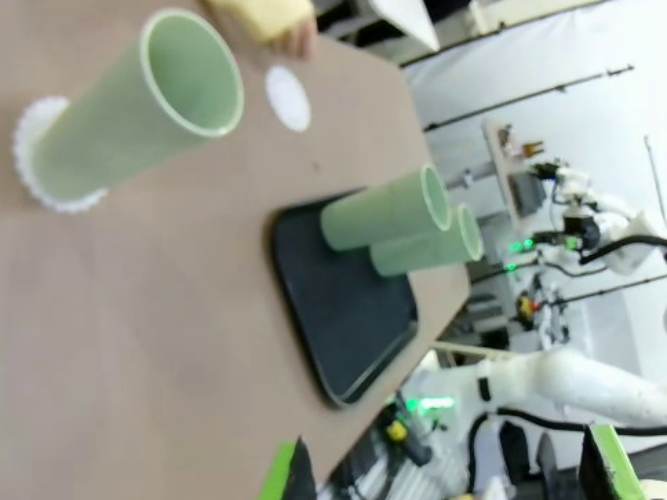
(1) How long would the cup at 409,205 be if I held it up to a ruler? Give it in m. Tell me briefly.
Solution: I'd guess 0.18 m.
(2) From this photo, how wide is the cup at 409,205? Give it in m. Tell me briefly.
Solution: I'd estimate 0.07 m.
